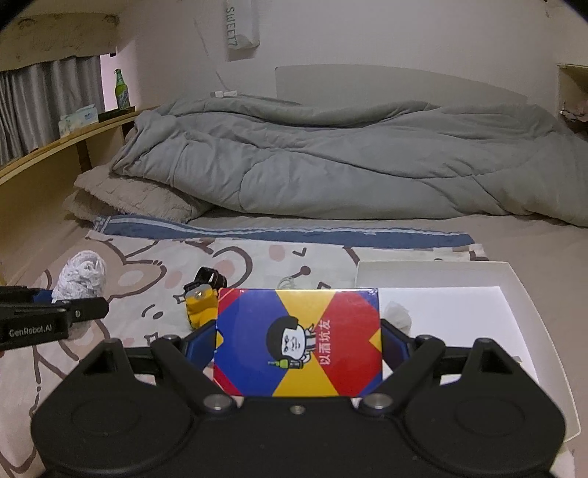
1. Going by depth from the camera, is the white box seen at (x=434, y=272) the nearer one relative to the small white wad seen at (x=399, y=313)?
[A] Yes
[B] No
B
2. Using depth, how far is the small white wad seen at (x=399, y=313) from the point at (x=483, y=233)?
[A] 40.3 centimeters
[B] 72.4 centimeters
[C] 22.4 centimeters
A
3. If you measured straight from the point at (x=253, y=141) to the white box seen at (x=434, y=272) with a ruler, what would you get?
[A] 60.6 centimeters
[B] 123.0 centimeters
A
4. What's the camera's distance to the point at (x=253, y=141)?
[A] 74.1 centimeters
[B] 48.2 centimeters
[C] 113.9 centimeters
A
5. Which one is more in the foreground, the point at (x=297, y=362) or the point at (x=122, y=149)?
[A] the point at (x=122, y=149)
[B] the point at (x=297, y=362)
B
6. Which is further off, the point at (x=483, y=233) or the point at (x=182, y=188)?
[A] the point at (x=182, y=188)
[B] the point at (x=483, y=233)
A
